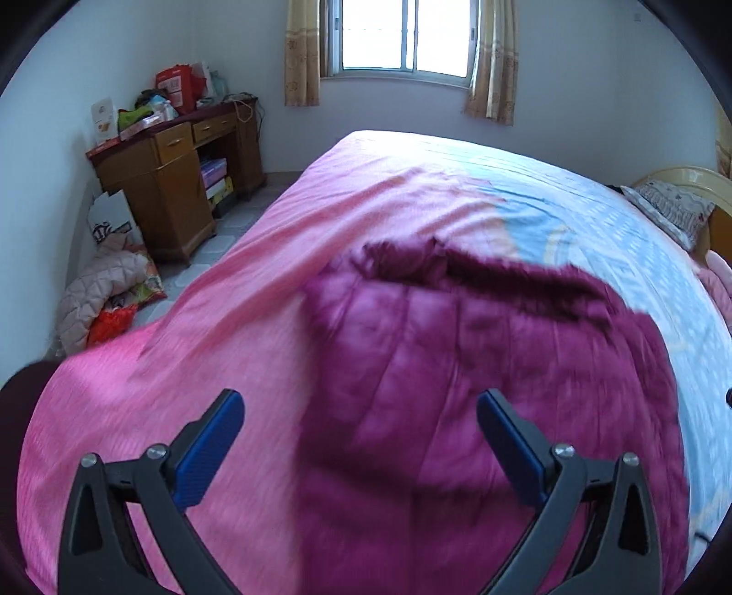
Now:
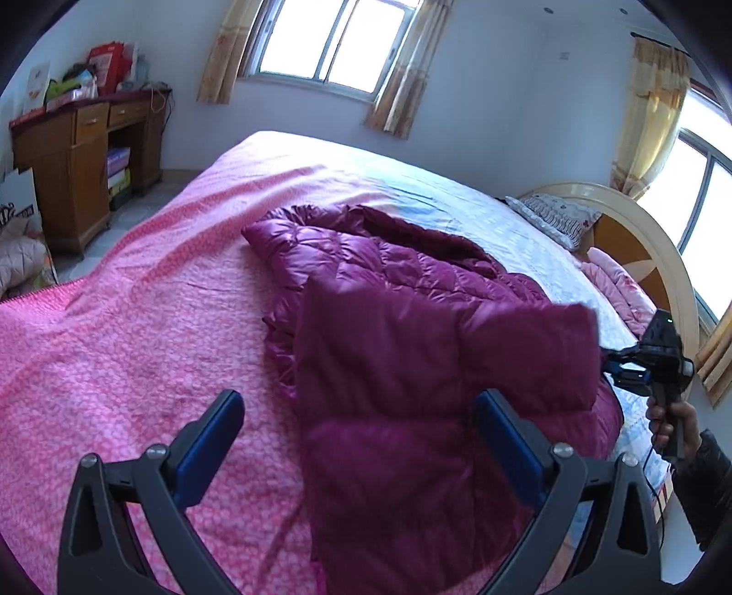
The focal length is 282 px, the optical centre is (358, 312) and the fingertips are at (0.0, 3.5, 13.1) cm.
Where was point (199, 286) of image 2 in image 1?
[246, 365]
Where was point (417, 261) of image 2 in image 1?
[507, 326]
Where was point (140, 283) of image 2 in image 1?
[193, 354]
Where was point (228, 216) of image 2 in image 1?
[292, 260]
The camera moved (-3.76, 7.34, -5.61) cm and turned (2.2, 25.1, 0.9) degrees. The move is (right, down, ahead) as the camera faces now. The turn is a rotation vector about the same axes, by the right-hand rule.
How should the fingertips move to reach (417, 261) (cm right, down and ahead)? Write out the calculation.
Same point in image 1: (507, 326)
Lens distortion: significant, but it mostly cancels in the depth
Without the rotation = (507, 326) rotated by (-2.2, -25.1, -0.9) degrees = (372, 334)
Shift in y = 334 − 261 = 73 px
Pixels from centre = 334 − 312 = 22 px
Depth = (focal length × move down − pixels from centre × move ahead) / shift = (282 × 7.34 − 22 × (-5.61)) / 73 = (2069.88 − (-123.42)) / 73 = 2193.3 / 73 = 30.0 cm
Right of the camera ≈ 6.5 cm
Down from the camera ≈ -5.6 cm
Offset = (right, down, depth) − fingertips = (6.5, -5.6, 30.0) − (0.0, 3.5, 13.1) = (6.5, -9.1, 16.9) cm
Between the fingers? no
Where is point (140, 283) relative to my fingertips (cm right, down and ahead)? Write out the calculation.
Same point in image 1: (193, 354)
Lens distortion: too large to triangulate
Depth ≈ 19.2 cm
Right of the camera ≈ -19.1 cm
Down from the camera ≈ -2.5 cm
Offset = (right, down, depth) − fingertips = (-19.1, -2.5, 19.2) − (0.0, 3.5, 13.1) = (-19.1, -6.0, 6.1) cm
Between the fingers? no
